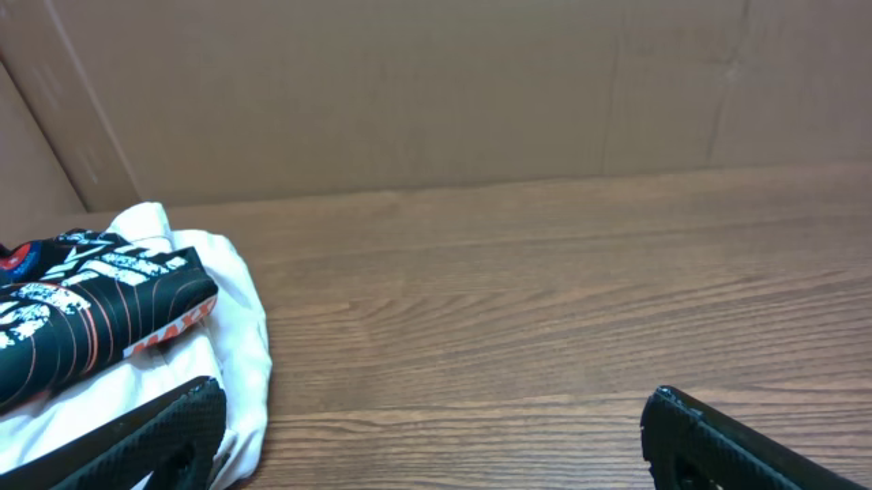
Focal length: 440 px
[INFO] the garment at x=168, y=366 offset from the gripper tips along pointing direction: 13.4 centimeters
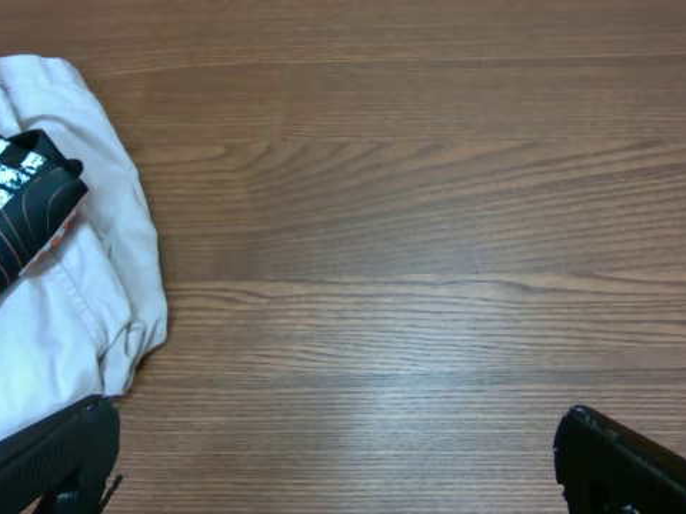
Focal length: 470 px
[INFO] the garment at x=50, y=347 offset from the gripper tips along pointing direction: 14.2 centimeters
